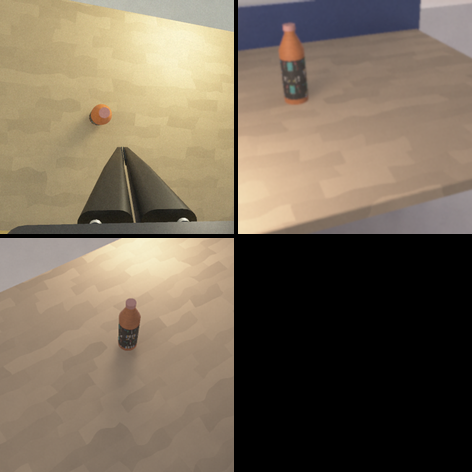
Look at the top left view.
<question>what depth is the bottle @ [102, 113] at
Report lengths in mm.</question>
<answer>Roughly 437 mm.</answer>
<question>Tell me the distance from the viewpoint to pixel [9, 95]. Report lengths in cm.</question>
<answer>Roughly 57.7 cm.</answer>
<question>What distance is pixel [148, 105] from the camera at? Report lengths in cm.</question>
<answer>Roughly 69.4 cm.</answer>
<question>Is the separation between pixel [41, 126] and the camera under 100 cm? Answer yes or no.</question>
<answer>Yes.</answer>
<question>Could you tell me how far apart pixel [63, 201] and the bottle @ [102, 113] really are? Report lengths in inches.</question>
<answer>Roughly 15.7 in.</answer>
